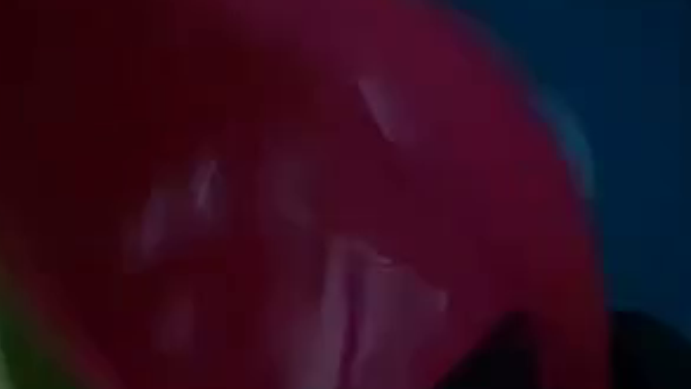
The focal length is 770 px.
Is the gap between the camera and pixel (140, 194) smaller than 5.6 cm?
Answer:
no
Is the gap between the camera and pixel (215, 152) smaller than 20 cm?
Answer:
yes
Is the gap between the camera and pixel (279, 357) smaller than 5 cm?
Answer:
no
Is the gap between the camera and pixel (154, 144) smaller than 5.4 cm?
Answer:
no
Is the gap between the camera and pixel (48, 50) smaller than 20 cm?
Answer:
yes
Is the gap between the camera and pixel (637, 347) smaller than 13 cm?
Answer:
yes
